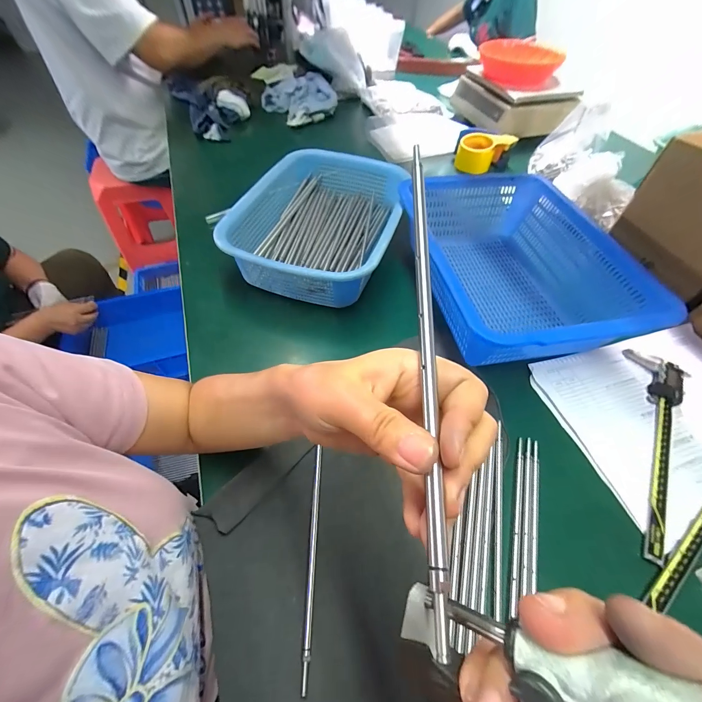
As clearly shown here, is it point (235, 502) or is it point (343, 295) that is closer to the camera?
point (235, 502)

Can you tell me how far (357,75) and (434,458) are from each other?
1123 millimetres

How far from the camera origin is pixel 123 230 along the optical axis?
3.781 ft

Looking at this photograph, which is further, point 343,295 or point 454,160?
point 454,160

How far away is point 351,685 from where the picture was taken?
254mm

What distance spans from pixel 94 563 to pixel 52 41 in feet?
3.747

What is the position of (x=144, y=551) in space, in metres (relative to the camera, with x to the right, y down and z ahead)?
(-0.133, 0.130, 0.205)

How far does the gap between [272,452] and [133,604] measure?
17.9cm

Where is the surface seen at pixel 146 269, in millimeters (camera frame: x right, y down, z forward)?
(-817, -325, 1261)

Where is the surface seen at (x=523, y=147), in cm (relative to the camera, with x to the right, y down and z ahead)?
(43.5, -51.4, 79.8)

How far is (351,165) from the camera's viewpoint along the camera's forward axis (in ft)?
1.958

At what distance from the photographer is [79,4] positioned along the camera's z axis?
65.4cm

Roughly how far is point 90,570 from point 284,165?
597 mm

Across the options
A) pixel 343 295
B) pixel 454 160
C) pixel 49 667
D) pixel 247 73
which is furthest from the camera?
pixel 247 73

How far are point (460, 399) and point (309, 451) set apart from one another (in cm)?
25.6

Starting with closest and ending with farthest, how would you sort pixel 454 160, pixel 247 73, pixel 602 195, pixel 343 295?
pixel 343 295
pixel 602 195
pixel 454 160
pixel 247 73

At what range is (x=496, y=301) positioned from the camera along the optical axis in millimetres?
518

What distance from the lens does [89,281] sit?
107.5 cm

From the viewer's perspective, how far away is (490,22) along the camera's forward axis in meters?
1.194

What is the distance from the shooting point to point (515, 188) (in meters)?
0.545

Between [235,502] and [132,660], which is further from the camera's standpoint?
[235,502]

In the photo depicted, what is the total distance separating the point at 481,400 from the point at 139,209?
1.693 m

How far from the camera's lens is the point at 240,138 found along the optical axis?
0.778 metres
